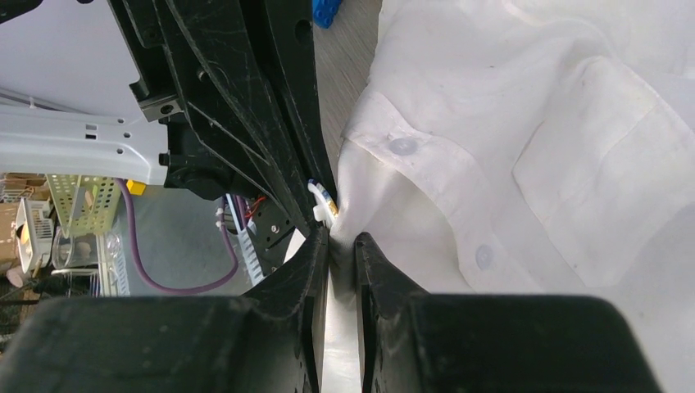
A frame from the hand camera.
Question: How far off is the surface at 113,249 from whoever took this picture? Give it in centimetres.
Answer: Approx. 76 centimetres

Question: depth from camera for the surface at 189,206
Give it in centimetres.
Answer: Approx. 62 centimetres

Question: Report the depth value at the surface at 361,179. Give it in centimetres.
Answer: Approx. 14 centimetres

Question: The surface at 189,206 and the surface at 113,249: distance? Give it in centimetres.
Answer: Approx. 29 centimetres

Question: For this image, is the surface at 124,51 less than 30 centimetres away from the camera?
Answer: No

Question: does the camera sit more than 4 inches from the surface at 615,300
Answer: Yes

